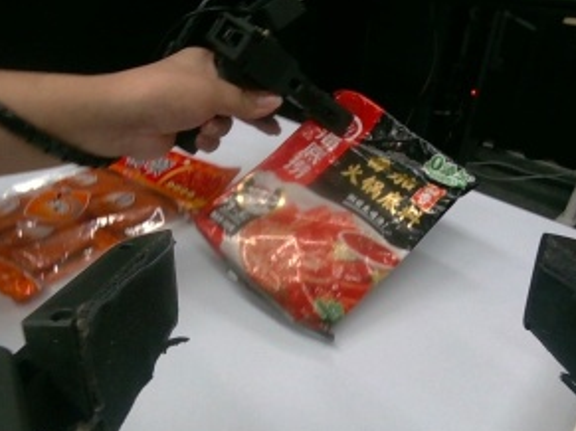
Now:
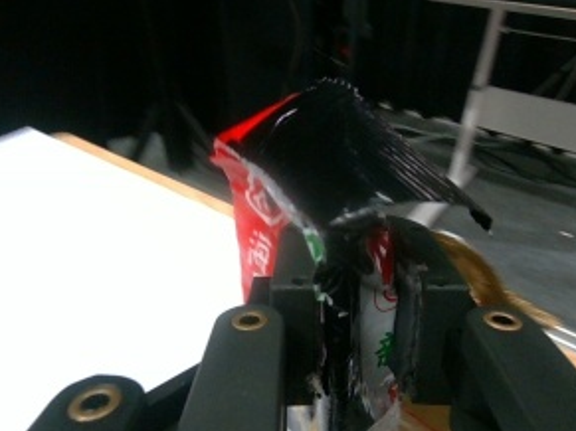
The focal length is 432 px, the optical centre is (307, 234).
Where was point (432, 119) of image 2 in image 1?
[535, 161]
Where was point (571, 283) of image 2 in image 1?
out of view
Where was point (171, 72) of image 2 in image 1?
hidden
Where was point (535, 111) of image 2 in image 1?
out of view
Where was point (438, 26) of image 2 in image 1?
[557, 70]
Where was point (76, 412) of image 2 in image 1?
on the gripper
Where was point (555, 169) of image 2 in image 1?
out of view
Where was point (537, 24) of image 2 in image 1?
out of view
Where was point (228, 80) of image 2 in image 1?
hidden
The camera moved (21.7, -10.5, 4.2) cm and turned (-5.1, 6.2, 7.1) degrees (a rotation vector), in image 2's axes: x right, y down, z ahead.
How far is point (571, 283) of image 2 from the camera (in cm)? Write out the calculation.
In image 1: out of view, so can't triangulate
Depth: about 130.2 cm
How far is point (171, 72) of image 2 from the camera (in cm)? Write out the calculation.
In image 1: hidden, so can't triangulate
Depth: about 153.5 cm
